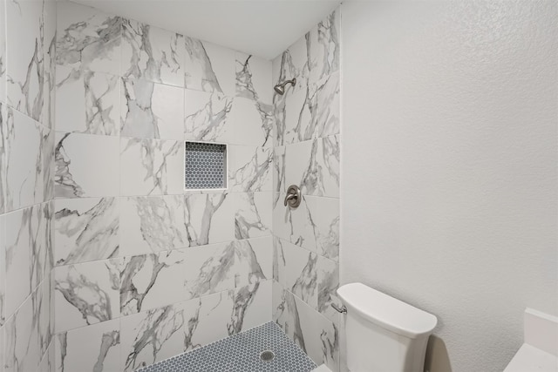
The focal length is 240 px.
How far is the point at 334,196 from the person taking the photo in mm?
1373

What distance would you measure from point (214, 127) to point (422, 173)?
135 centimetres

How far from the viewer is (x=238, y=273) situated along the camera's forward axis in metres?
1.82

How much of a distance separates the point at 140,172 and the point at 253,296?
1.24 metres

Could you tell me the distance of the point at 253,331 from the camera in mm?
1844

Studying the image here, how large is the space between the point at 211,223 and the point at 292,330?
98 centimetres

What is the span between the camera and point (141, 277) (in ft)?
4.88

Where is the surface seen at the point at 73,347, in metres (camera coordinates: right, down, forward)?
(-1.14, 0.90, 1.31)

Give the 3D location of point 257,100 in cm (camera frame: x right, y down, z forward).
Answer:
(-17, -68, 190)

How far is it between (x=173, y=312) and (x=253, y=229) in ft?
2.52

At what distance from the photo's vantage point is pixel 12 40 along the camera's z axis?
783 millimetres

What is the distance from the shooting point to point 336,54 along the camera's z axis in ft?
4.44

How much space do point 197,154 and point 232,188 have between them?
0.35 m

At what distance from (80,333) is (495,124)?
2158 millimetres

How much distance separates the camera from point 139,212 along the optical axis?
1.48 m

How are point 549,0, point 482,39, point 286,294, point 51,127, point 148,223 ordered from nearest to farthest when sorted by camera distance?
1. point 549,0
2. point 482,39
3. point 51,127
4. point 148,223
5. point 286,294

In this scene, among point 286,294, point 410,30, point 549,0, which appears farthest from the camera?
point 286,294

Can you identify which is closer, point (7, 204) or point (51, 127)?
point (7, 204)

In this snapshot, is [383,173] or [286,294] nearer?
[383,173]

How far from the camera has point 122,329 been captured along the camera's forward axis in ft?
4.69

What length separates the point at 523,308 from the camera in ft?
2.32

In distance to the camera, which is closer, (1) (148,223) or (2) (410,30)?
(2) (410,30)

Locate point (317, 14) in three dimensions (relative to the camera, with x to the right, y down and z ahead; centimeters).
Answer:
(23, -103, 142)
